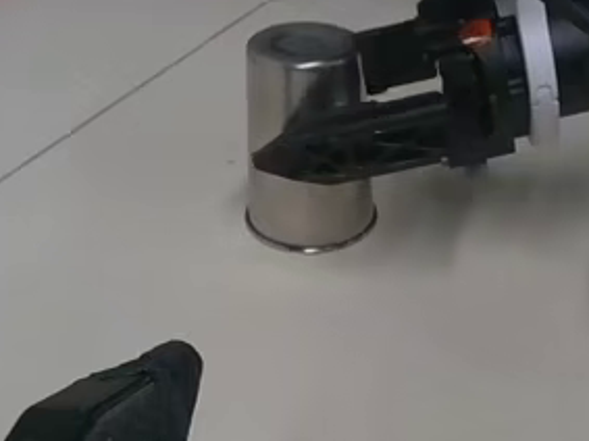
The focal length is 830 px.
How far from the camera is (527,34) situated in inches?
11.23

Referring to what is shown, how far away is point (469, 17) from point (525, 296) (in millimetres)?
109

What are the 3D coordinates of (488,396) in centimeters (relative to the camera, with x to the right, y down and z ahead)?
(6.6, 6.0, 27.2)

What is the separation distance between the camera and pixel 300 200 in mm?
343

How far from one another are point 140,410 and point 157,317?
9.23 inches

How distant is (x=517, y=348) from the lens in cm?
29.1

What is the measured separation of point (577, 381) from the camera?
0.275 meters

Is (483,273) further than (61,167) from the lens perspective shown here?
No

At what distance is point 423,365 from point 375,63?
132mm

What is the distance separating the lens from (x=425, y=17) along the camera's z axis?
1.101ft

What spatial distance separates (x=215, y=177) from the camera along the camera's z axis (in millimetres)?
402

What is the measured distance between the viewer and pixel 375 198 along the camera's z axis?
38.3 centimetres

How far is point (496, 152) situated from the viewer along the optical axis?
11.87 inches

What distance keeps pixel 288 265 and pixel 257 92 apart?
0.070m

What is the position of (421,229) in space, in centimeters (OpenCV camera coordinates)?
(5.6, 0.4, 35.9)

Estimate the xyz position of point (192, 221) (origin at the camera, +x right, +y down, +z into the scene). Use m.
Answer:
(-0.044, 0.001, 0.372)

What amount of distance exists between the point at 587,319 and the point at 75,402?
0.849 ft

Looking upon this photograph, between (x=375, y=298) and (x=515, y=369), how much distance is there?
0.064 m

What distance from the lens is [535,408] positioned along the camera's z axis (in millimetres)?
265
